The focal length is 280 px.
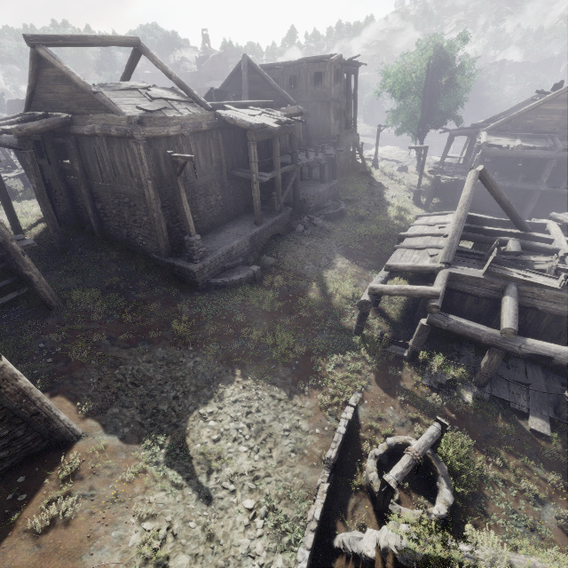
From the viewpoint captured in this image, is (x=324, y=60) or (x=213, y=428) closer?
(x=213, y=428)

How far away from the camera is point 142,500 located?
630 centimetres

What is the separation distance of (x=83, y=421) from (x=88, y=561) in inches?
129

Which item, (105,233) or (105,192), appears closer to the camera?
(105,192)

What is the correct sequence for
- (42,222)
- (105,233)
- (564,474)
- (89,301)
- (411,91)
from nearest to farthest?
1. (564,474)
2. (89,301)
3. (105,233)
4. (42,222)
5. (411,91)

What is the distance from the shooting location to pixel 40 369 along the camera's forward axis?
8.16 meters

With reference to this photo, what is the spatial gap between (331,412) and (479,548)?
516cm

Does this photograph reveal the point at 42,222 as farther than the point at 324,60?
No

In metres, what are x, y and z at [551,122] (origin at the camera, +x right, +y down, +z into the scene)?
(19.83, -12.00, 21.05)

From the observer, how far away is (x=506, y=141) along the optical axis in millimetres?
21453

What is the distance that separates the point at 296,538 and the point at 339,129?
1161 inches

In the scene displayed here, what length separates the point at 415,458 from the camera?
6371mm

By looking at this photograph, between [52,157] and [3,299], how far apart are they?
8.38 m

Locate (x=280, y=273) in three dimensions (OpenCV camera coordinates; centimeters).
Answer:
(-17, -55, 1539)

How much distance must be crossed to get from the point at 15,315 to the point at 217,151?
11718mm

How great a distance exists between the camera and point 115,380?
8.84 meters

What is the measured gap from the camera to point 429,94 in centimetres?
3067

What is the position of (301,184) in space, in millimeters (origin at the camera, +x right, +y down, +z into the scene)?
(1459, -8416, 23938)

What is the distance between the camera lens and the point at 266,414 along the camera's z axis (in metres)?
9.12

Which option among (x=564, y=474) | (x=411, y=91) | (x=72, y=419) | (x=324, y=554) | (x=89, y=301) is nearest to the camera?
(x=324, y=554)

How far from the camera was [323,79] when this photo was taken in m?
23.7

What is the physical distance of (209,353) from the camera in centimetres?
1070

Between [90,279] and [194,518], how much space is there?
11133 millimetres
